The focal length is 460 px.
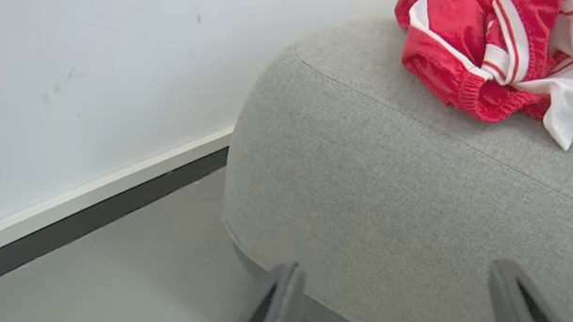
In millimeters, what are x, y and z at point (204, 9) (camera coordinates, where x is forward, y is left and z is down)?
(671, 102, -194)

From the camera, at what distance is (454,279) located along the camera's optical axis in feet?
1.192

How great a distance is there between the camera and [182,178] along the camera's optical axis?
2.521 ft

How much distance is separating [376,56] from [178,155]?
0.397 m

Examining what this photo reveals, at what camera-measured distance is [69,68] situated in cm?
55.7

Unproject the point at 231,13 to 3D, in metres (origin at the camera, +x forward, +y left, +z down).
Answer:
(0.711, 0.071, -0.203)

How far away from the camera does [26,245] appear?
0.593 metres

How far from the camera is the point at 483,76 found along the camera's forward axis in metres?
0.355

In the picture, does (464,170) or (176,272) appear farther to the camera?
(176,272)

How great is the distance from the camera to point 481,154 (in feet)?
1.169

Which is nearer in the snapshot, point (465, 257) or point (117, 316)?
point (465, 257)

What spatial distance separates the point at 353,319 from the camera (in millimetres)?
455

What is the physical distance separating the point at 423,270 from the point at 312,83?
0.194 metres

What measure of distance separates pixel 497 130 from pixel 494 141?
1.2 cm

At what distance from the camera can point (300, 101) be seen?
0.433m

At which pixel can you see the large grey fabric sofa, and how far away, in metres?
(535, 236), 0.325 metres

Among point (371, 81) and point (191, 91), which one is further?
point (191, 91)

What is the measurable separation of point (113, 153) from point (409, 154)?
0.424 metres
